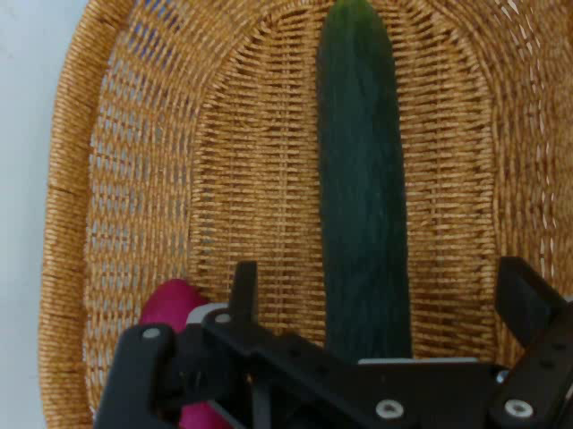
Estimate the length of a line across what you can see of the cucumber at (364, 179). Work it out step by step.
Actual size ≈ 3.6 cm
Edge pixels: (320, 181), (403, 178)
Size in the image = √((403 − 320)² + (181 − 178)²) = 83 px
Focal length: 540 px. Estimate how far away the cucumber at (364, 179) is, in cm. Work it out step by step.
Distance = focal length × actual size ÷ size in the image = 540 × 3.6 ÷ 83 = 23.4 cm
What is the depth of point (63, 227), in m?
0.288
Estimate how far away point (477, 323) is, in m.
0.258
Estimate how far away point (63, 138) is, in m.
0.290
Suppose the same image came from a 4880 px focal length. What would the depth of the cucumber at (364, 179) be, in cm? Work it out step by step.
Distance = focal length × actual size ÷ size in the image = 4880 × 3.6 ÷ 83 = 211.7 cm
